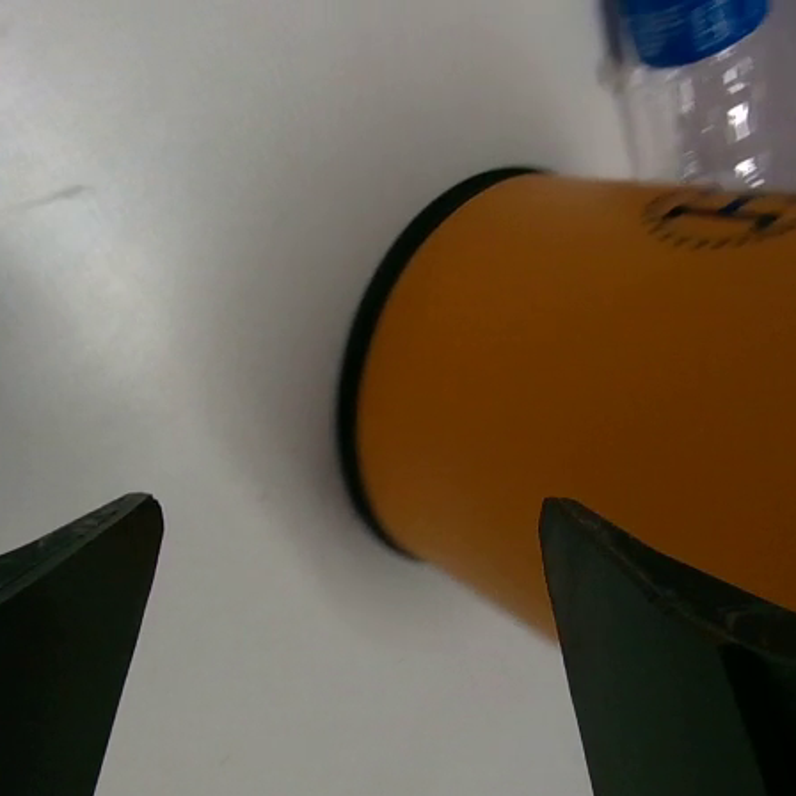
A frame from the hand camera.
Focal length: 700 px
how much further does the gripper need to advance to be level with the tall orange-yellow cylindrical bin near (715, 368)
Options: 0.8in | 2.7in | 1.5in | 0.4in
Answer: 2.7in
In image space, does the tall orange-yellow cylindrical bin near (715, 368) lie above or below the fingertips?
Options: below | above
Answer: above
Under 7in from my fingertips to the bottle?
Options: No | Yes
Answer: No
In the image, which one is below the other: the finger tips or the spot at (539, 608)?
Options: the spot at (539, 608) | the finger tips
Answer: the spot at (539, 608)
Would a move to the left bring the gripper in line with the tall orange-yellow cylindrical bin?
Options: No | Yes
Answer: No
